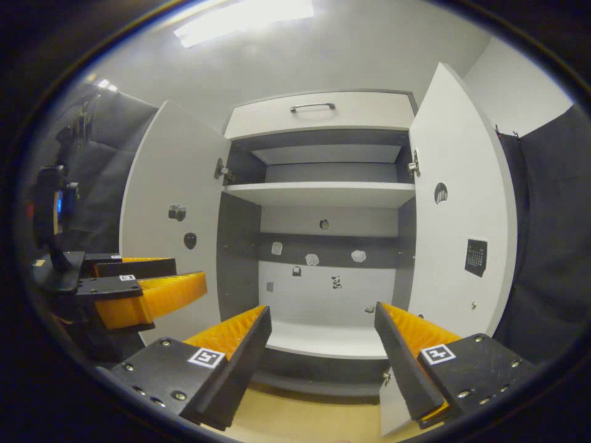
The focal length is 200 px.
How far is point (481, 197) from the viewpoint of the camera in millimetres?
137

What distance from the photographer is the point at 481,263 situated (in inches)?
5.23

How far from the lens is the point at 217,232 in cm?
45.6

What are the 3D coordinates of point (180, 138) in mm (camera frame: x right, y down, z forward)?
(-232, -183, 311)

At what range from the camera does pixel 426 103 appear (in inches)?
8.84

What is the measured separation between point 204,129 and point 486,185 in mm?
501

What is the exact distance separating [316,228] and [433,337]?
1.804ft

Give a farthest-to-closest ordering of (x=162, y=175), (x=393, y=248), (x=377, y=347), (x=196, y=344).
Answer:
(x=393, y=248), (x=377, y=347), (x=162, y=175), (x=196, y=344)

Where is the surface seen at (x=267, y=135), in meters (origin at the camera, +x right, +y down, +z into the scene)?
(-0.073, -0.234, 0.433)

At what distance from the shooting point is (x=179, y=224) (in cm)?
34.6

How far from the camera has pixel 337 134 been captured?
40.5 cm

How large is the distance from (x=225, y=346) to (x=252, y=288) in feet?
1.899

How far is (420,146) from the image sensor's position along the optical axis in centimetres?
29.3

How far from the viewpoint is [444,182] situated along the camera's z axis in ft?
0.729

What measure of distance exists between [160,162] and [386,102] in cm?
48.8

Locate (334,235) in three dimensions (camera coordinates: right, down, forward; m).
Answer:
(0.120, 0.051, 0.600)

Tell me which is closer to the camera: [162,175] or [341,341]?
[162,175]

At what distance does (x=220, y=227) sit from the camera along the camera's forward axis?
1.532 ft

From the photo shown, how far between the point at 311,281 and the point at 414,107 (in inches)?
25.07

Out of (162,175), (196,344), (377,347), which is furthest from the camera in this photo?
(377,347)

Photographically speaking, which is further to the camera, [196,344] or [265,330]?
[265,330]

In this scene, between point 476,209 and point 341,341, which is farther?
point 341,341

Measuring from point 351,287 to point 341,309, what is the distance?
93 millimetres
